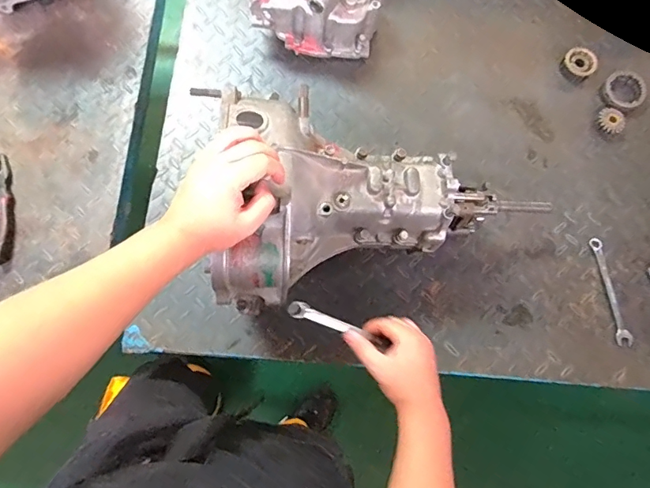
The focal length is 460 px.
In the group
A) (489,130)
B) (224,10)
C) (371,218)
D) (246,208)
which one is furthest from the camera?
(224,10)

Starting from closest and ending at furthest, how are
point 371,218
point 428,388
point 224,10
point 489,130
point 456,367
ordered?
point 428,388
point 371,218
point 456,367
point 489,130
point 224,10

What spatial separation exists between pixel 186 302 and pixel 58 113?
0.429 meters

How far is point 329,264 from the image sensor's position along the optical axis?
0.761m

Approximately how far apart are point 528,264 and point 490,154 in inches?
7.76

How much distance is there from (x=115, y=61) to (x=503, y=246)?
2.542 feet

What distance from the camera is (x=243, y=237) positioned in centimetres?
46.2

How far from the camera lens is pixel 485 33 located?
0.849m

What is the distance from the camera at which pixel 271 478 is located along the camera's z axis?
1.468 ft

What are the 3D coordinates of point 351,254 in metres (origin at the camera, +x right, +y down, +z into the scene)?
(0.045, 0.018, 0.762)

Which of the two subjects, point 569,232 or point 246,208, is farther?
point 569,232

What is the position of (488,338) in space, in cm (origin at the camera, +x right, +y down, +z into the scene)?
(25.8, 14.9, 72.2)

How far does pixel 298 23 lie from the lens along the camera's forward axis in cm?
77.6

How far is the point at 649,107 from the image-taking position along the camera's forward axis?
825mm

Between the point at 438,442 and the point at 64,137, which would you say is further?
the point at 64,137

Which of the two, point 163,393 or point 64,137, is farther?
point 64,137

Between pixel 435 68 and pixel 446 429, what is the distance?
64.0cm

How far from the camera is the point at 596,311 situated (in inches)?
28.98

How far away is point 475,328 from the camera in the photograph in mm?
728

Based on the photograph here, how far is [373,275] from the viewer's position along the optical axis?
76.0 centimetres

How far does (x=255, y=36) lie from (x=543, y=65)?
1.765 ft

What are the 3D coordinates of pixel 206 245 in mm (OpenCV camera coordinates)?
(-113, 2, 438)

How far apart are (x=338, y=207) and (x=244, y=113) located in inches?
6.29
